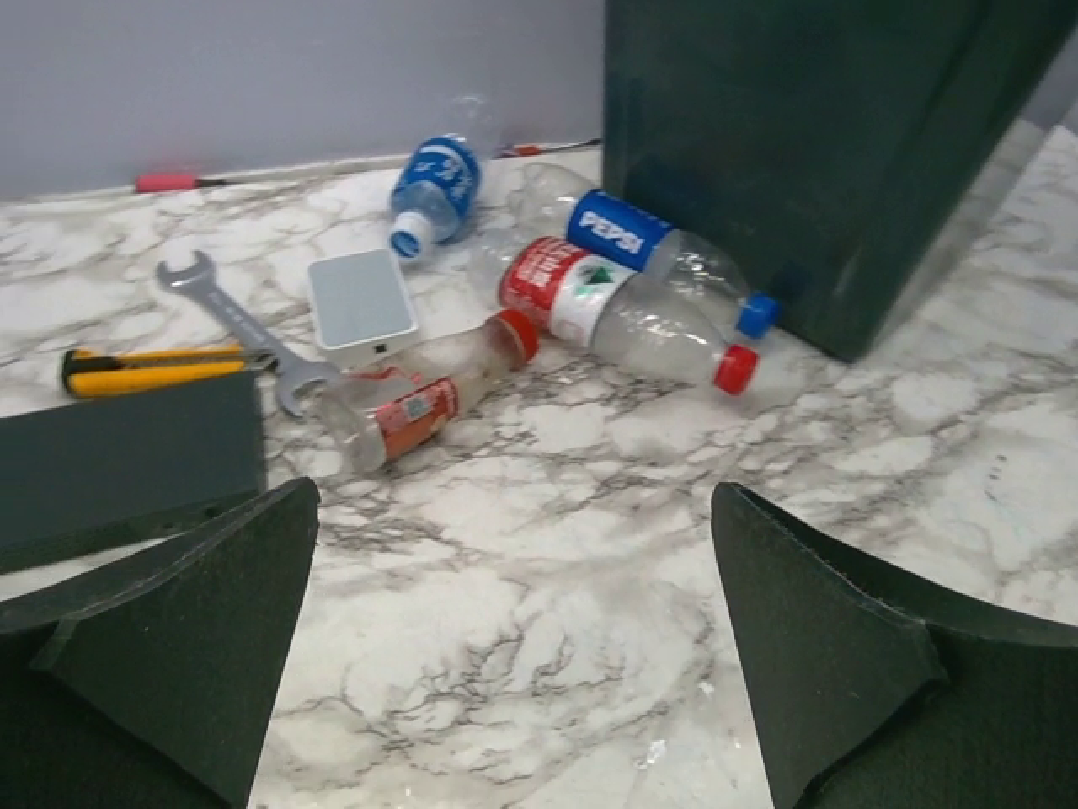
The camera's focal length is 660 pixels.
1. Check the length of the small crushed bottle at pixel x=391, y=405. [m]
0.149 metres
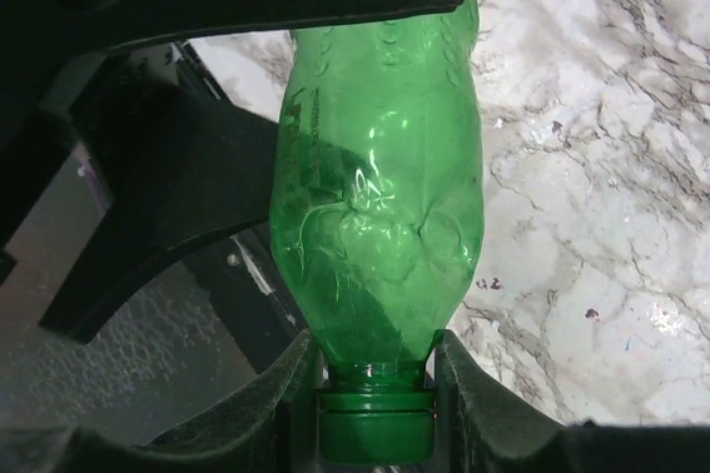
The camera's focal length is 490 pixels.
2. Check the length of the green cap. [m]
0.028 metres
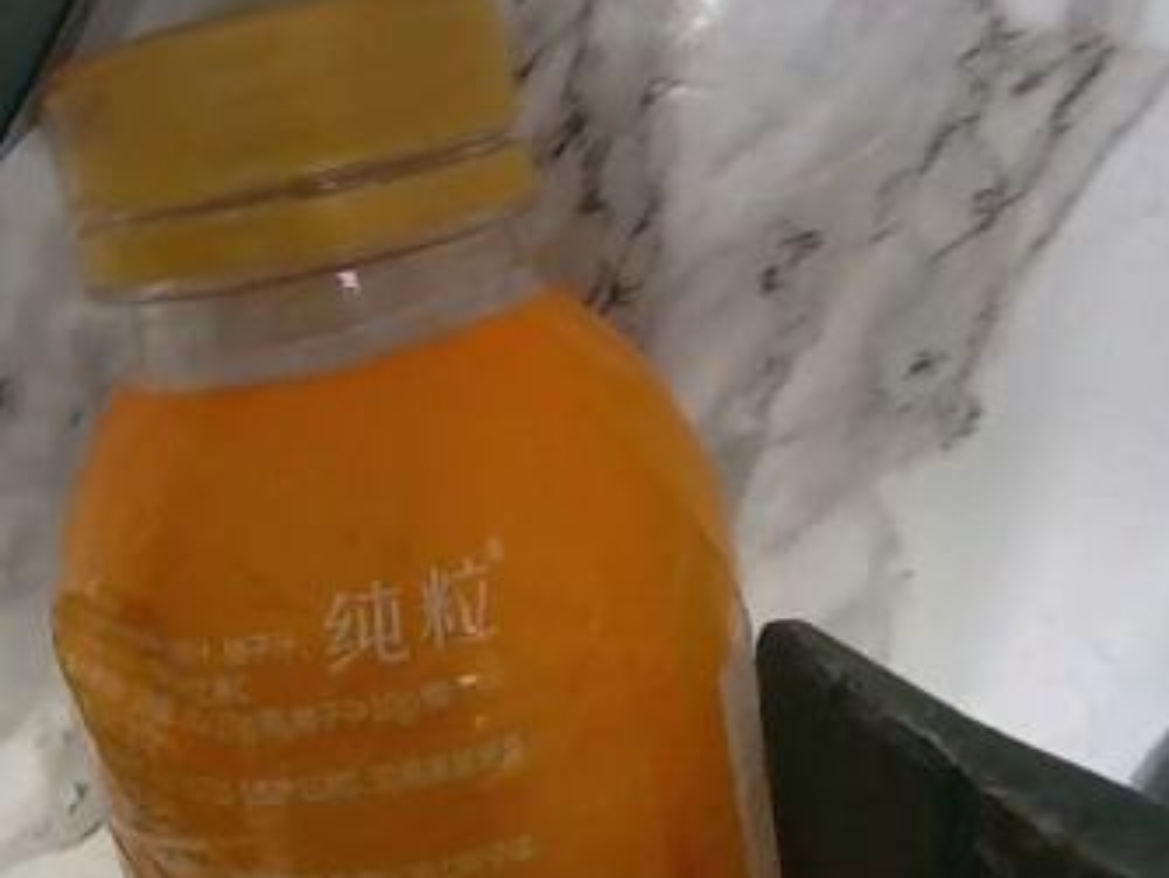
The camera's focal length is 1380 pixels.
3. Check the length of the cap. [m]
0.039 metres
